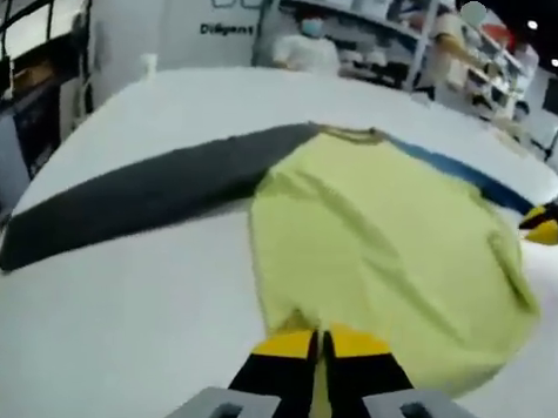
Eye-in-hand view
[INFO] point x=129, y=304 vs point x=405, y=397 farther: point x=129, y=304
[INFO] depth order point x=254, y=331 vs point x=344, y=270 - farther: point x=344, y=270
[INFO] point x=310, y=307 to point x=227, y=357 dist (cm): 5.9
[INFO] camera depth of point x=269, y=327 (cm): 13.1
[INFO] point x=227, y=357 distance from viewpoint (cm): 11.7
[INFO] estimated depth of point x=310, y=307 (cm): 14.2
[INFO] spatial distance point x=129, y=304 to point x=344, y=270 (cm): 15.1
